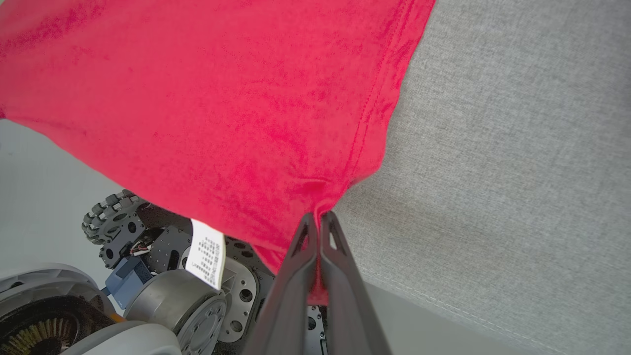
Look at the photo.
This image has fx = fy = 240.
depth at the surface at (426,307) ... 6.2 inches
farther of the surface at (132,71) and the surface at (301,133) ... the surface at (132,71)
camera proximity the surface at (477,140) vs the surface at (234,151) ... the surface at (477,140)
camera depth of the surface at (225,58) ... 6.0 inches
estimated depth of the surface at (303,144) ... 5.7 inches
Euclidean distance the surface at (234,151) to the surface at (301,133) ... 1.8 inches
